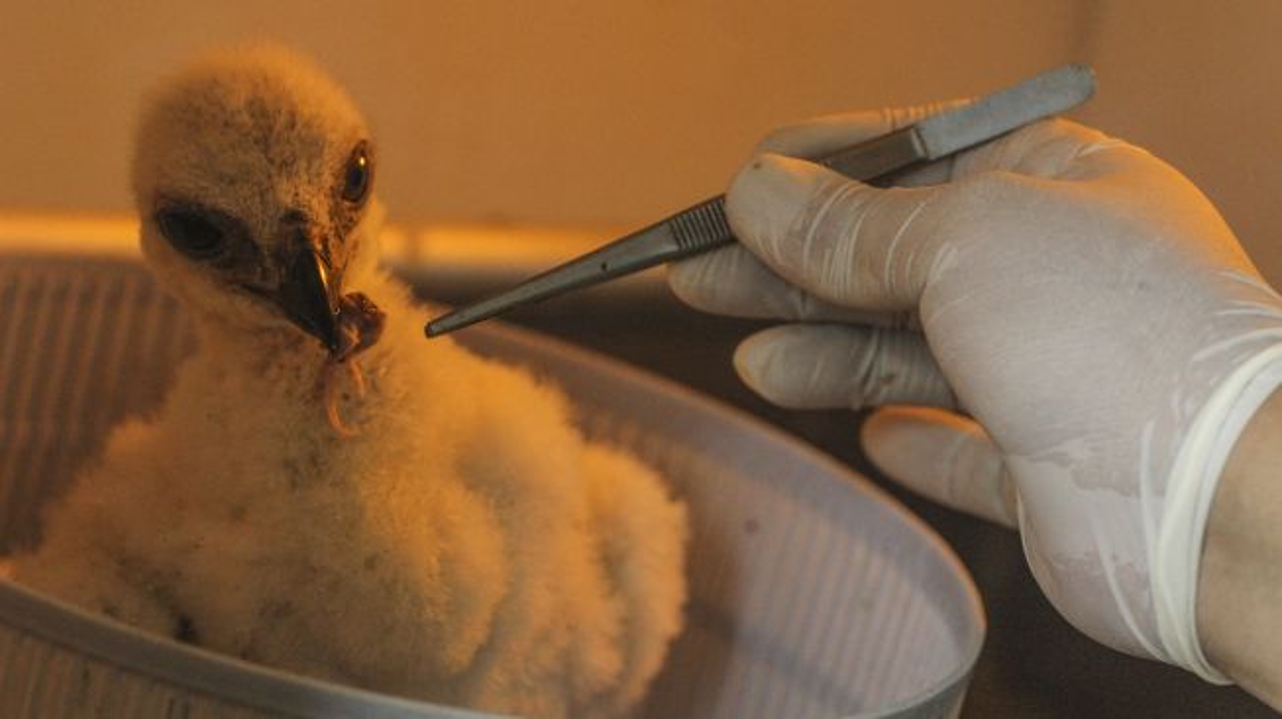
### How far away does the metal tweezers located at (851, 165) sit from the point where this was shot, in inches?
19.6 inches

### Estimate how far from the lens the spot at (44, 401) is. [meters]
0.608 meters

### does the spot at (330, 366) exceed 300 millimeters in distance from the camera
yes

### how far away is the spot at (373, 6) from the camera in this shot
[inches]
24.8 inches

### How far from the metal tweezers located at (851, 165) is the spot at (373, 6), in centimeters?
18.2 centimeters

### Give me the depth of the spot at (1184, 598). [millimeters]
434 millimeters

